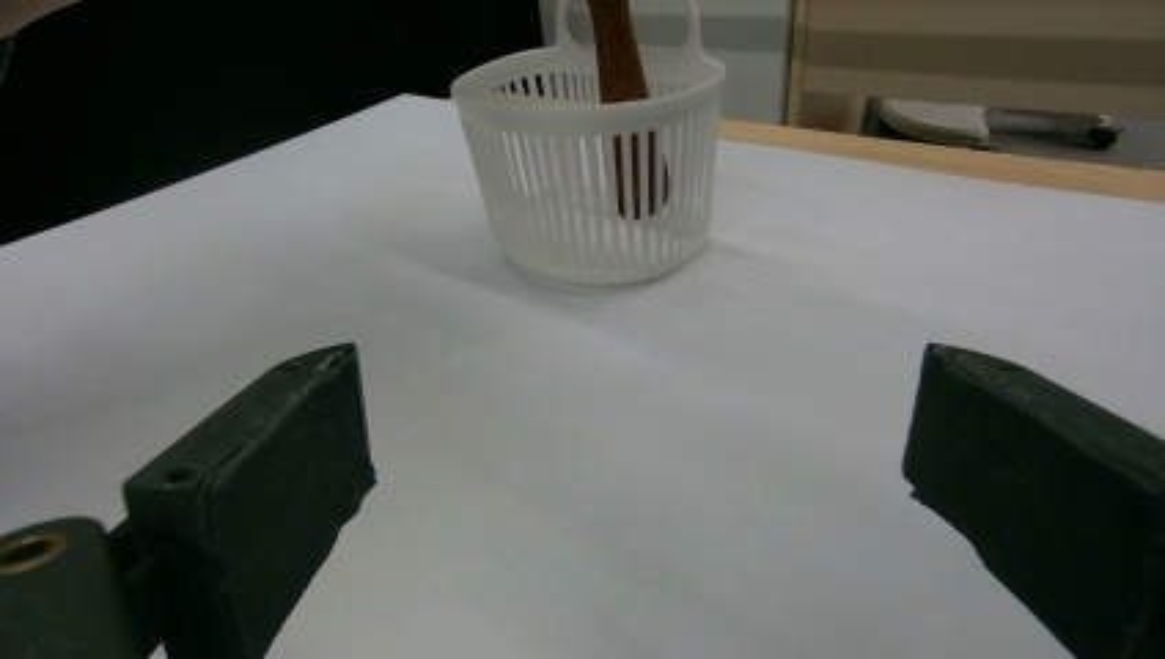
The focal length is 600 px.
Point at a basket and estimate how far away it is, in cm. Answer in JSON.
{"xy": [592, 193], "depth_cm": 27.2}
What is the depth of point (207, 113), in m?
1.002
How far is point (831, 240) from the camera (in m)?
0.325
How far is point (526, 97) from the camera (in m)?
0.345
